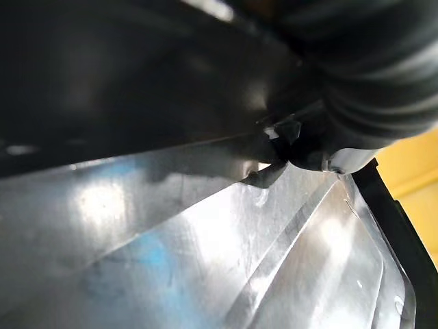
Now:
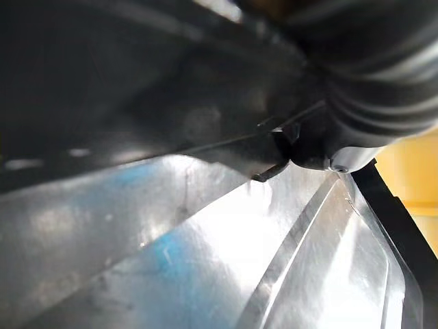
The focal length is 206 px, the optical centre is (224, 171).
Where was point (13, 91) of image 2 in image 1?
on the gripper
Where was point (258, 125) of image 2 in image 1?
on the gripper
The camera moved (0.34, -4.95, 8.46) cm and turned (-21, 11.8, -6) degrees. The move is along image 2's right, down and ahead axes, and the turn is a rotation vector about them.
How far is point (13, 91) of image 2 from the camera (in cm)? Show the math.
Same point in image 1: it moves with the camera, so can't triangulate
Depth by eye ≈ 3.0 cm
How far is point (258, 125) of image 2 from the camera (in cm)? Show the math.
Same point in image 1: it moves with the camera, so can't triangulate
Depth by eye ≈ 7.0 cm
